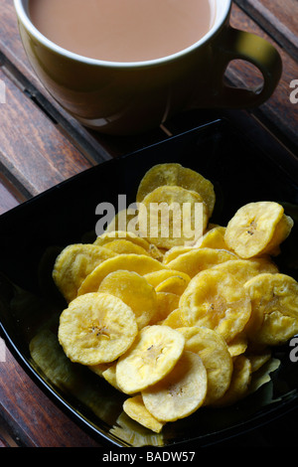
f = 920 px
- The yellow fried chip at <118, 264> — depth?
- About 436mm.
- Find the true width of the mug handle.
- About 32mm.
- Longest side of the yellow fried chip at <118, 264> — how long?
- About 37mm.
